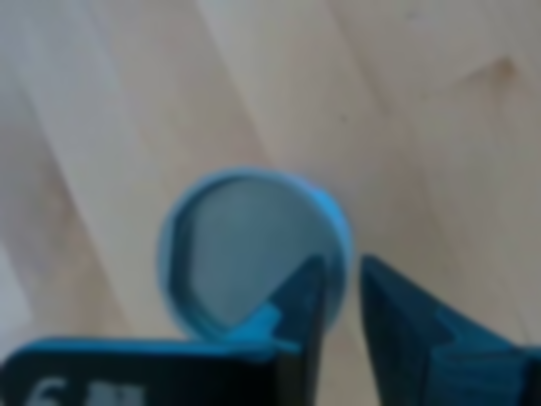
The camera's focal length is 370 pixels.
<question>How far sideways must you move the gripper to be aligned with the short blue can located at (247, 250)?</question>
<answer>3.3 centimeters to the left</answer>
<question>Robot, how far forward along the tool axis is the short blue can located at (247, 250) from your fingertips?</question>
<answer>3.0 centimeters</answer>
